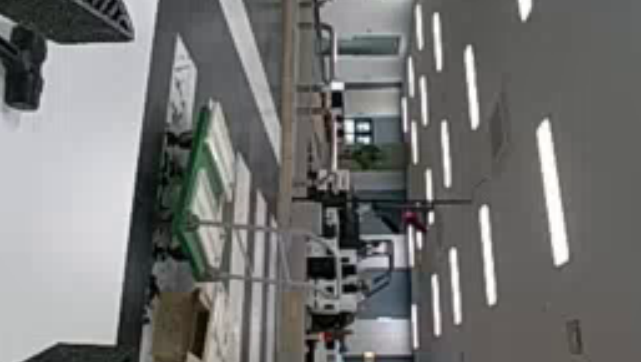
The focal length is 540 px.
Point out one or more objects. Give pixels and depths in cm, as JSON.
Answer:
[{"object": "hammer", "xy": [23, 68], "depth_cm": 42.1}]

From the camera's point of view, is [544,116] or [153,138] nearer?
[153,138]

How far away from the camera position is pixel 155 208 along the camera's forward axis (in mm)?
2775

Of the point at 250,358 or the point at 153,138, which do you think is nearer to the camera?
the point at 153,138

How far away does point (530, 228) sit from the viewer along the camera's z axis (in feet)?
17.699

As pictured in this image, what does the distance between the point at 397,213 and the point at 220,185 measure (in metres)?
4.432

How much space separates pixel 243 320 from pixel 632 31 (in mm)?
3754

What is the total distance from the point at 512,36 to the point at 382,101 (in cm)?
621.1

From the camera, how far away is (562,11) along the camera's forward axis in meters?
4.523

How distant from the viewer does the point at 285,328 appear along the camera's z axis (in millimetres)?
7347

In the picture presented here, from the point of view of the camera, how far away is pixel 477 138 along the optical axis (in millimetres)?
7648

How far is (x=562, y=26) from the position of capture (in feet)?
14.829

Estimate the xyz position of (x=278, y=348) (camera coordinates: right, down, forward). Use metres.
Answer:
(-0.547, 2.169, 6.990)

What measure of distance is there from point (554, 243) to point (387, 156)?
24.974ft

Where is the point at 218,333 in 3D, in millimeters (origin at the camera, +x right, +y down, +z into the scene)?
(-603, 900, 3193)

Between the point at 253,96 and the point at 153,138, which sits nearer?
the point at 153,138

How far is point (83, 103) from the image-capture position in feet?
1.797

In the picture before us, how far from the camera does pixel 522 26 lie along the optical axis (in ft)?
18.312
